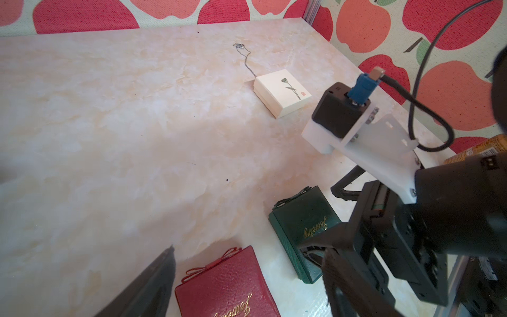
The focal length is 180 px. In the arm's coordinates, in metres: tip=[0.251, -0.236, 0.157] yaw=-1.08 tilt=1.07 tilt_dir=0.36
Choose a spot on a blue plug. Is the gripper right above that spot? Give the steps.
Blue plug: pixel (362, 87)
Where the gripper would land: (225, 267)
Gap right in the picture ≈ 0.064 m
Gap up in the picture ≈ 0.087 m
Picture right, in the arm's axes = (cos(yaw), sin(yaw)) = (cos(-1.08), sin(-1.08)) = (0.471, -0.882)
Picture up, in the arm's axes = (-sin(yaw), cos(yaw)) = (0.882, 0.471)
Move = gap right × picture right + gap up × picture up = 0.064 × (0.471, -0.882) + 0.087 × (0.882, 0.471) = (0.107, -0.015) m
Goal = tip + move = (0.251, -0.236) + (0.107, -0.015) = (0.358, -0.251) m
Distance to move = √(0.107² + (-0.015)²) = 0.108 m
Lined up (within 0.02 m)? 0.108 ≥ 0.02, so no
